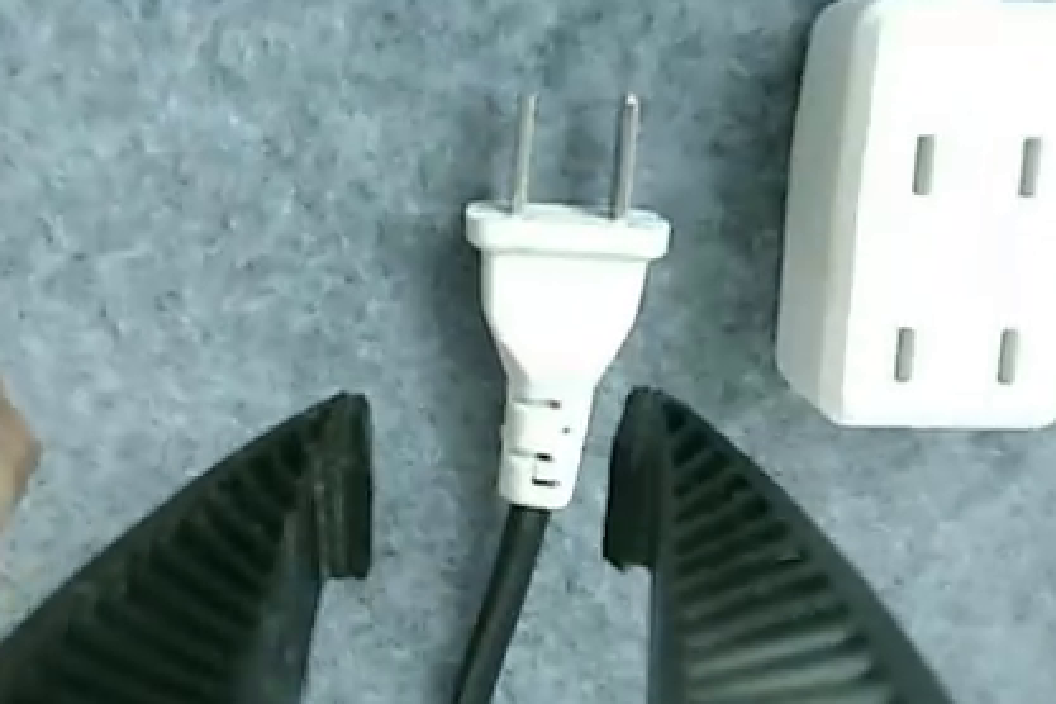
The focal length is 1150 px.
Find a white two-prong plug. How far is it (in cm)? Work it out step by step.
Location: (563, 289)
Opposite edges: (483, 311), (644, 290)
Span in pixels = √((644 − 483)² + (311 − 290)²) = 162 px
Actual span ≈ 2.2 cm
Distance = focal length × actual span ÷ span in pixels = 1150 × 2.2 ÷ 162 = 15.6 cm
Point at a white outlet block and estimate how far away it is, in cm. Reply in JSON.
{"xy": [938, 208], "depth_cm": 13.7}
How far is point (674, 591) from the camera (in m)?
0.097
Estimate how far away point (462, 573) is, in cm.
16.8
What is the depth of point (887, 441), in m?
0.166
